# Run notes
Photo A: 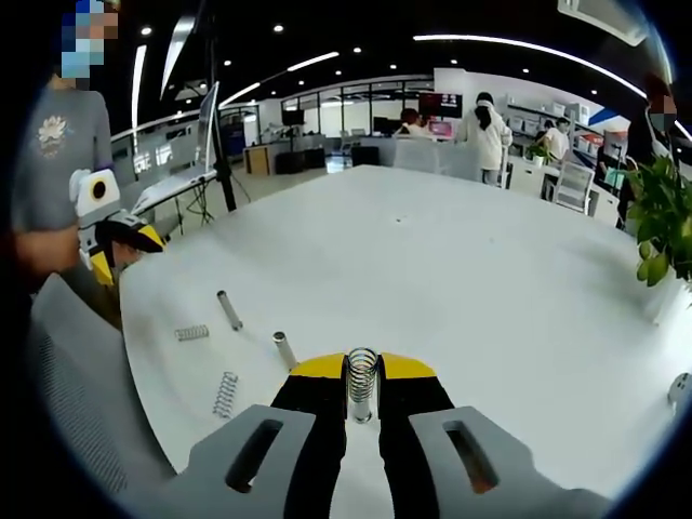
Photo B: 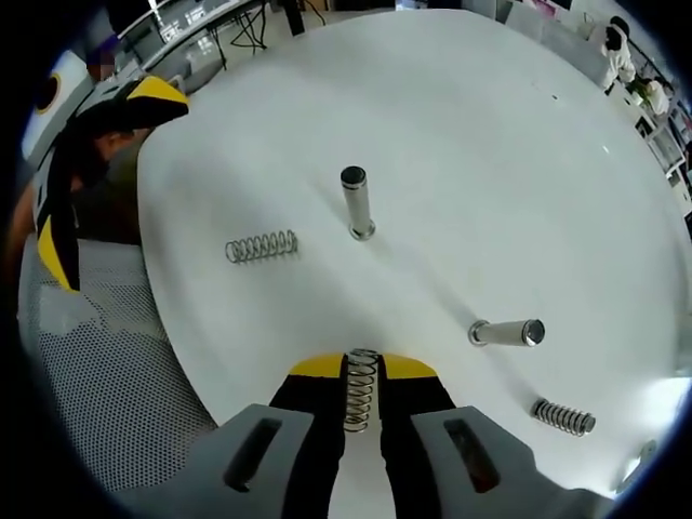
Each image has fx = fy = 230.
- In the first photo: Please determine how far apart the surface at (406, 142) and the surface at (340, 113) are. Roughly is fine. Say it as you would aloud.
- Four hundred eighty-five centimetres
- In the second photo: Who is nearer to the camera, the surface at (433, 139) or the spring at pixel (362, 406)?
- The spring at pixel (362, 406)
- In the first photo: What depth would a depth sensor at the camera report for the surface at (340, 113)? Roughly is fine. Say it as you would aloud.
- Four hundred eighty-seven centimetres
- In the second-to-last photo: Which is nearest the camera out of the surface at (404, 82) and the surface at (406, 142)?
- The surface at (406, 142)
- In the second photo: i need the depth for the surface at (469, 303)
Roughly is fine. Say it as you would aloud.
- Thirteen centimetres
